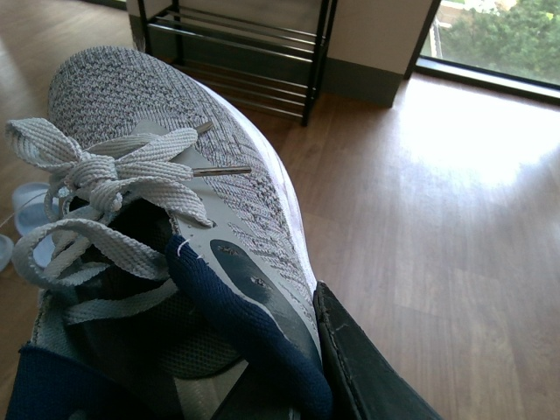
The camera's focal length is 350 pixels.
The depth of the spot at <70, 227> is 8.4 centimeters.
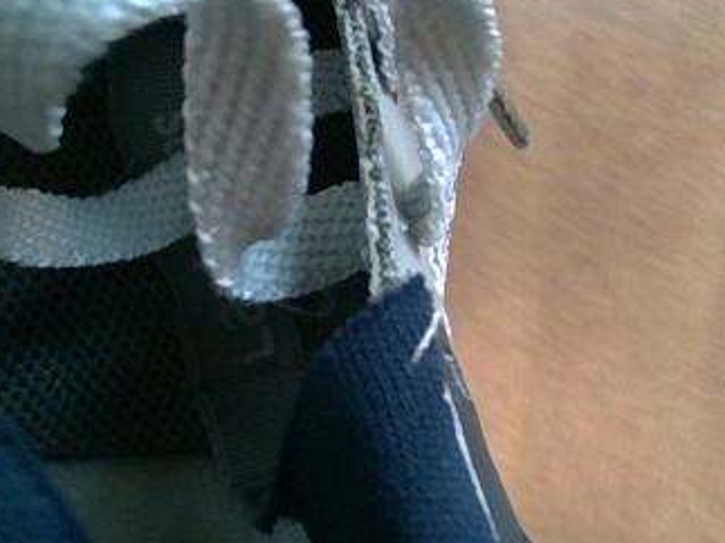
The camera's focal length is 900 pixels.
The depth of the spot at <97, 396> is 11.7 centimeters.
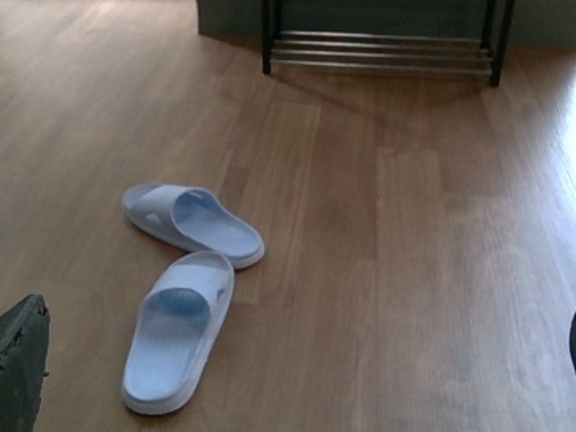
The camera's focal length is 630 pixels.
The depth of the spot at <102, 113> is 119.8 centimeters.
